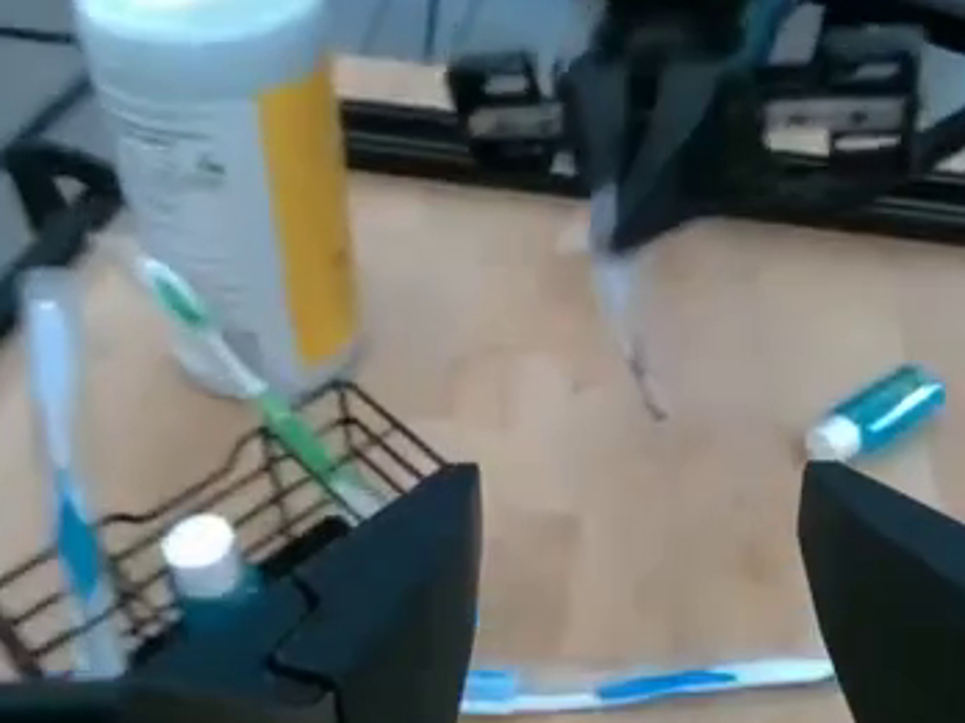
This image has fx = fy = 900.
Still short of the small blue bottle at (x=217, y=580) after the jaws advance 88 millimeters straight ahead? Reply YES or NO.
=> YES
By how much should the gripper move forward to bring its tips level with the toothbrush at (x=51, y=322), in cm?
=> About 16.1 centimeters
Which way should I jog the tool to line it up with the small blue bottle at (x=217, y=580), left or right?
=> Left
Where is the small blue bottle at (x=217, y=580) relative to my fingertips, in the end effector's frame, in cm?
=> 12.8 centimeters to the left, 13.1 centimeters down and 16.7 centimeters forward
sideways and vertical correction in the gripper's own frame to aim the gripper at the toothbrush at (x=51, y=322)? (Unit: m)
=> 0.164 meters to the left and 0.034 meters down
